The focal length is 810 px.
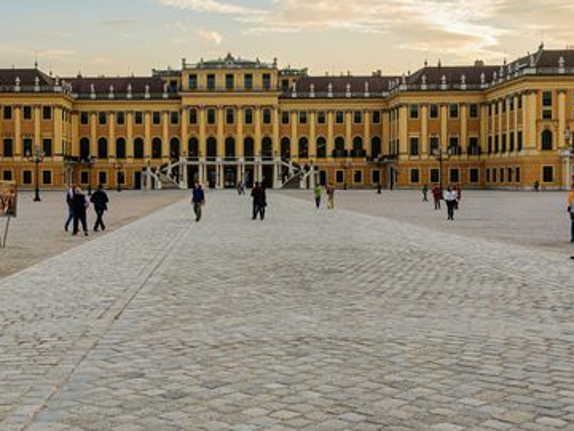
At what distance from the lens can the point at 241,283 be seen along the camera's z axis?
12593 mm

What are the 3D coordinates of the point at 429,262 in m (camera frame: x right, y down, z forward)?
(2.71, 0.89, 15.62)

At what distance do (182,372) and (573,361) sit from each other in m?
3.50

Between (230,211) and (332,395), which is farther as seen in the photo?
(230,211)

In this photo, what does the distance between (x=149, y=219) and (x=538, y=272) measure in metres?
19.4

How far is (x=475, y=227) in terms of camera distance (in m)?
26.9

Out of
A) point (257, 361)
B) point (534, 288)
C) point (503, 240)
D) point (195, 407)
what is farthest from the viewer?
point (503, 240)

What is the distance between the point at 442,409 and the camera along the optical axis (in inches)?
230

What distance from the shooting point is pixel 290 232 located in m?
24.2

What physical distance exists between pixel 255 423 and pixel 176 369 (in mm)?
1668

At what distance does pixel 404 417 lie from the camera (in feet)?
18.5

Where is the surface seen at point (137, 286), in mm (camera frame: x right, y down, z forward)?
(-2272, 1081, 12191)

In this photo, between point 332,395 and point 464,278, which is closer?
point 332,395

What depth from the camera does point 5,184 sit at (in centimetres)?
2037

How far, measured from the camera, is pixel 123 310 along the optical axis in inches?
396

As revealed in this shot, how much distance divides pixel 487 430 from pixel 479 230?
2049 centimetres

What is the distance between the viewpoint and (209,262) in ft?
51.0

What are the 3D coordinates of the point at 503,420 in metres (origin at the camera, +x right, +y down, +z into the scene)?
(1.45, 1.38, 5.62)

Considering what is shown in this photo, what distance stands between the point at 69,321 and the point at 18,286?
3.38 m

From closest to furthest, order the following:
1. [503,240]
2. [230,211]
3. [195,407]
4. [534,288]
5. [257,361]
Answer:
[195,407], [257,361], [534,288], [503,240], [230,211]

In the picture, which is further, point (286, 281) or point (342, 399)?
point (286, 281)

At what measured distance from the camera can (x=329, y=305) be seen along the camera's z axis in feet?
34.4

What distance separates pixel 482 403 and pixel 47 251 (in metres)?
14.2
